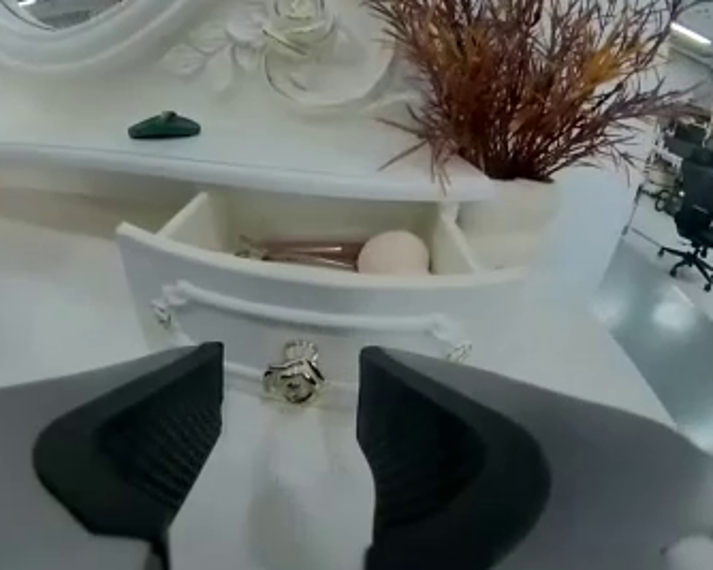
Could you estimate how far point x=22, y=325 is from the camera, in millimeters? Roughly is fine.
Answer:
Depth: 142 millimeters.
Quick one: depth of the pale round puff, in millimeters? Roughly is fine.
Answer:
It's about 187 millimeters away.
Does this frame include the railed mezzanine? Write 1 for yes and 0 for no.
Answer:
0
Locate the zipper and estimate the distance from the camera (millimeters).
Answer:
This photo doesn't show any zipper.
Can you tell if the dried reddish plant seen at x=524, y=41 is more than 80 millimeters away from the camera? Write 1 for yes and 0 for no.
Answer:
1
